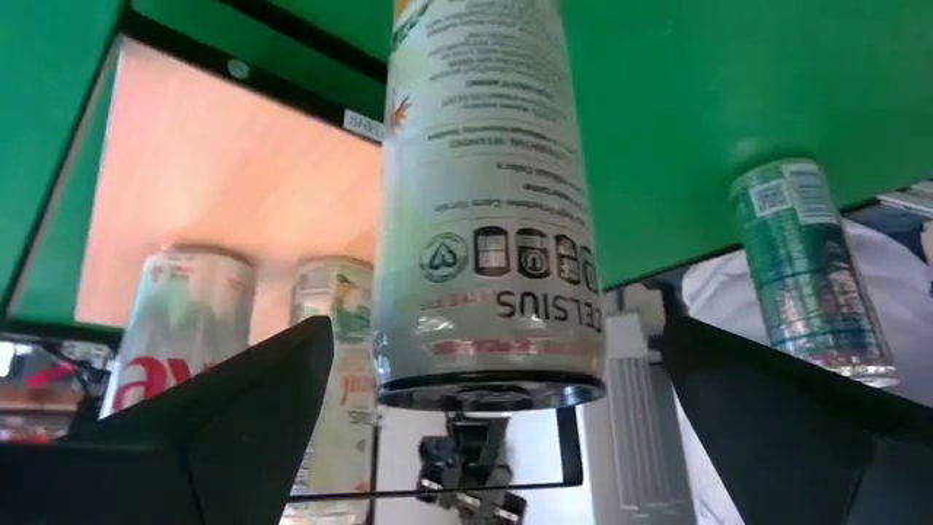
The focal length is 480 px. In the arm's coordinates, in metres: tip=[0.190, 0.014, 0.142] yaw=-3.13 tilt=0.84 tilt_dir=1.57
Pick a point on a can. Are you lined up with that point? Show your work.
Can: at (489, 219)
Where the gripper would land if lowered vertically: (511, 345)
Error right in the picture ≈ -0.006 m
Error up in the picture ≈ 0.015 m
Picture right, in the arm's axes = (cos(yaw), sin(yaw)) = (cos(-3.13), sin(-3.13)) = (-1.000, -0.012)
Picture up, in the arm's axes = (-sin(yaw), cos(yaw)) = (0.012, -1.000)
Move = error right × picture right + error up × picture up = -0.006 × (-1.000, -0.012) + 0.015 × (0.012, -1.000) = (0.006, -0.015) m
Goal = tip + move = (0.190, 0.014) + (0.006, -0.015) = (0.196, -0.001) m
Distance to move = √(0.006² + (-0.015)²) = 0.016 m
Lined up (within 0.02 m)? 0.016 < 0.02, so yes
